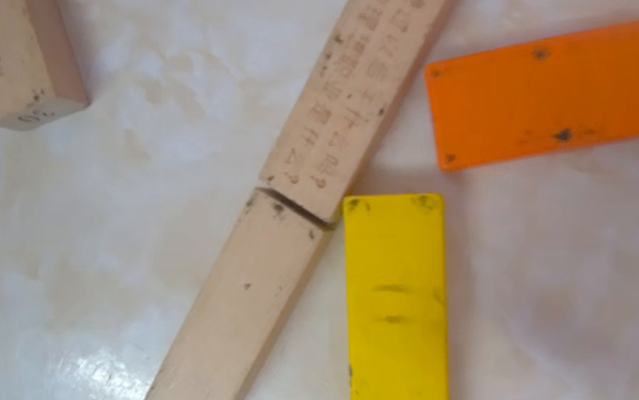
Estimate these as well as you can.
1. What depth would a depth sensor at the camera report for the spot at pixel <376, 291> (mm)? Format: JSON
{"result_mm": 139}
2. What's the camera's distance to the spot at pixel <571, 71> (mm)? Format: JSON
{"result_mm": 130}
3. Depth of the spot at pixel <471, 146> from the viewer (mm)? Format: JSON
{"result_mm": 137}
4. how far apart the spot at pixel <471, 146> and the spot at pixel <57, 361>
Use mm. Format: JSON
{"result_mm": 155}
5. Distance from camera: which is greater, the spot at pixel <327, 51> or the spot at pixel <57, 361>? Format: JSON
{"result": "spot at pixel <57, 361>"}
6. Need depth of the spot at pixel <144, 33> from the camera. Use mm. Format: JSON
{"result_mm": 177}
